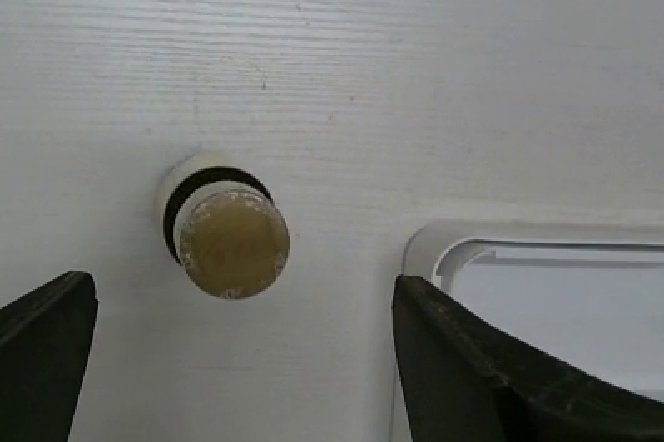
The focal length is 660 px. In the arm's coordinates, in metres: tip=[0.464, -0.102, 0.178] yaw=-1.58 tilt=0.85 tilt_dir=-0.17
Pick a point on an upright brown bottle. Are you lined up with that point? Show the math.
Upright brown bottle: pixel (232, 246)
Spot straight below the gripper: (233, 280)
Error right in the image ≈ 0.000 m
Error up in the image ≈ 0.008 m
Image right, in the arm's axes = (cos(yaw), sin(yaw)) = (cos(-1.58), sin(-1.58)) = (-0.009, -1.000)
Image up, in the arm's axes = (-sin(yaw), cos(yaw)) = (1.000, -0.009)
Move = error right × image right + error up × image up = 0.000 × (-0.009, -1.000) + 0.008 × (1.000, -0.009) = (0.008, 0.000) m
New position = tip + move = (0.464, -0.102) + (0.008, 0.000) = (0.472, -0.102) m
Distance to move = √(0.008² + 0.000²) = 0.008 m
Lined up (within 0.02 m)? 0.008 < 0.02, so yes
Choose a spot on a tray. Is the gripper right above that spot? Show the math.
Tray: pixel (445, 246)
Spot straight below the gripper: (233, 280)
Error right in the image ≈ 0.108 m
Error up in the image ≈ -0.004 m
Image right, in the arm's axes = (cos(yaw), sin(yaw)) = (cos(-1.58), sin(-1.58)) = (-0.009, -1.000)
Image up, in the arm's axes = (-sin(yaw), cos(yaw)) = (1.000, -0.009)
Move = error right × image right + error up × image up = 0.108 × (-0.009, -1.000) + (-0.004) × (1.000, -0.009) = (-0.005, -0.108) m
New position = tip + move = (0.464, -0.102) + (-0.005, -0.108) = (0.459, -0.210) m
Distance to move = √((-0.005)² + (-0.108)²) = 0.108 m
Lined up (within 0.02 m)? 0.108 ≥ 0.02, so no
